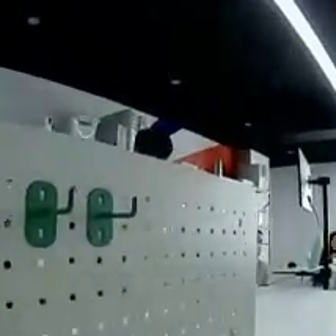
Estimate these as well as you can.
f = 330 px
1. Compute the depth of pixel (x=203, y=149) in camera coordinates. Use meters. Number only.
4.74
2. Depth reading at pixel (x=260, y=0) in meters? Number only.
2.39
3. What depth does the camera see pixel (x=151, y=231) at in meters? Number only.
0.29
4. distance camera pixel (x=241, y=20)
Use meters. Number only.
2.68
